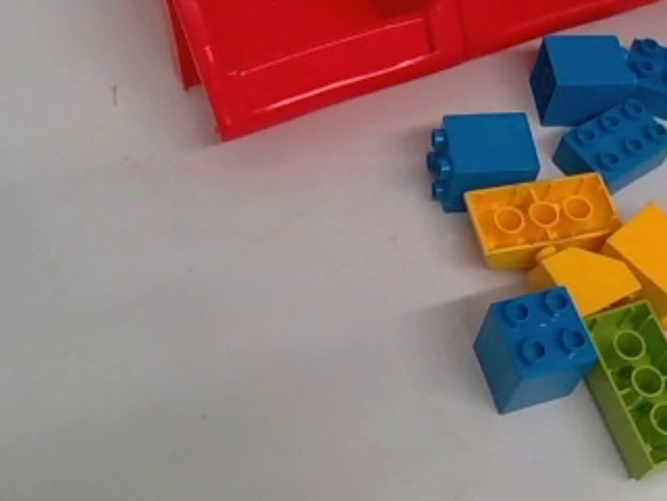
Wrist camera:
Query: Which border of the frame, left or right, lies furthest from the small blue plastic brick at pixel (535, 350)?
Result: Left.
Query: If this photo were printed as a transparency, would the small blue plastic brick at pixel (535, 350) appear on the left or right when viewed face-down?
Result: Left.
